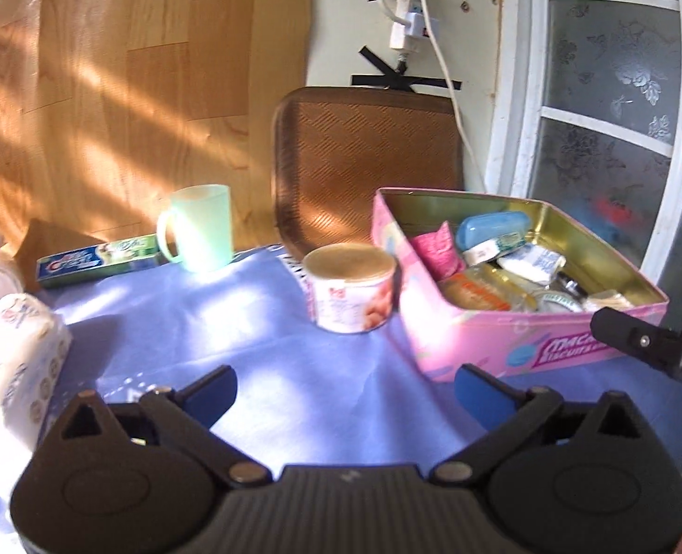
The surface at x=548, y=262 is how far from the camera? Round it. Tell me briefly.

42 cm or so.

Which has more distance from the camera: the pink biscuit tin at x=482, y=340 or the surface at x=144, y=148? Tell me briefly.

Looks like the surface at x=144, y=148.

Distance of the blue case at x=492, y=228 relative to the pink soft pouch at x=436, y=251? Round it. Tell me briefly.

13 cm or so.

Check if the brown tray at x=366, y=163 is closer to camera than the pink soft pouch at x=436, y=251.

No.

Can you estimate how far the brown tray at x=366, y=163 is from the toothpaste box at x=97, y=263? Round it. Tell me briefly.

Best guess: 43 cm.

